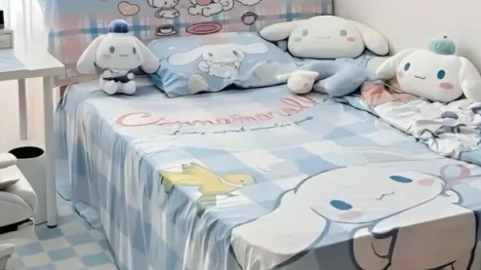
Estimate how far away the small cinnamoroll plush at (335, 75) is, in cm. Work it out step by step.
Endpoints: (286, 79), (372, 77)
True size ≈ 34.9 cm
Apparent size = √((372 − 286)² + (79 − 77)²) = 86 px
Focal length ≈ 810 px
Distance from the camera = focal length × true size ÷ apparent size = 810 × 34.9 ÷ 86 = 328.7 cm
